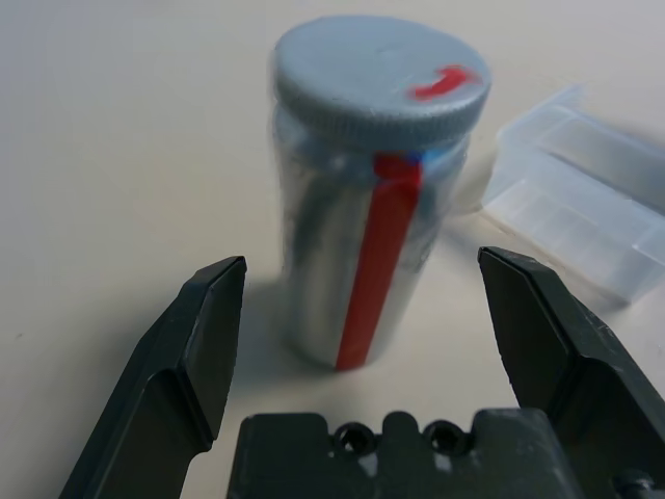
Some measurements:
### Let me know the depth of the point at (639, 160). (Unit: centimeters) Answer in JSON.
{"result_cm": 27.4}

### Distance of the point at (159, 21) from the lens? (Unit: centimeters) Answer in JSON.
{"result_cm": 33.1}

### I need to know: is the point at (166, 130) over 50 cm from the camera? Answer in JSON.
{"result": false}

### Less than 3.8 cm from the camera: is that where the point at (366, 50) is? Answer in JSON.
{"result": false}

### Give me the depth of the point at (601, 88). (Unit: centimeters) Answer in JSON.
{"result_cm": 35.1}

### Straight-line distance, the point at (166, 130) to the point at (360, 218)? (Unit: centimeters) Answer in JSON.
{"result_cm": 18.2}

